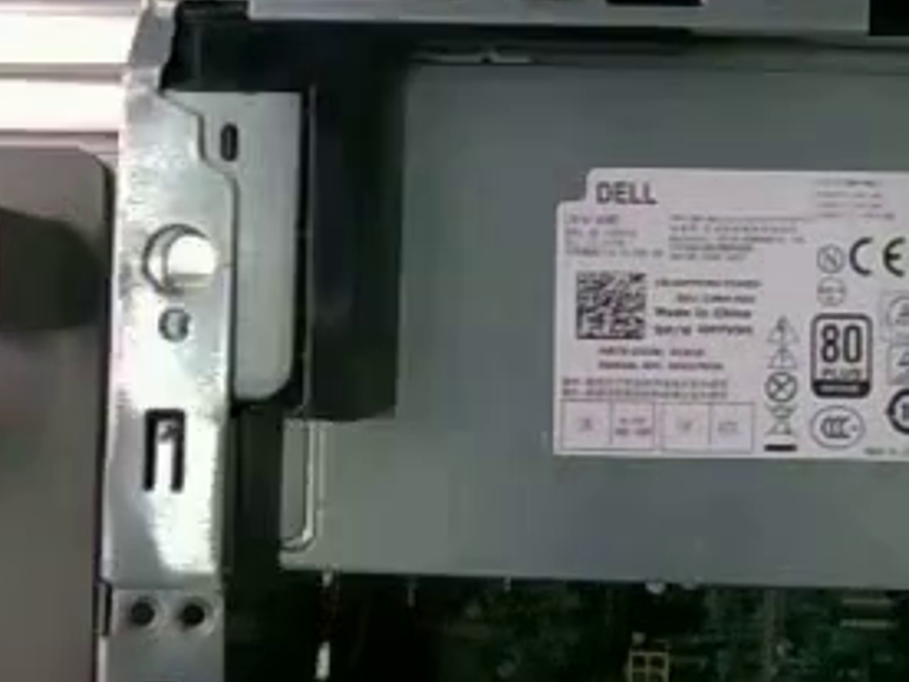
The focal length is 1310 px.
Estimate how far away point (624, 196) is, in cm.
19.4
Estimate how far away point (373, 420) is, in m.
0.19
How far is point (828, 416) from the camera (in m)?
0.19
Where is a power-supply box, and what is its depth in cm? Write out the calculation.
Location: (739, 327)
Opposite edges: (730, 580), (745, 44)
Span in pixels = √((745 - 730)² + (580 - 44)²) = 536 px
True span ≈ 7.9 cm
Depth = focal length × true span / span in pixels = 1310 × 7.9 / 536 = 19.3 cm
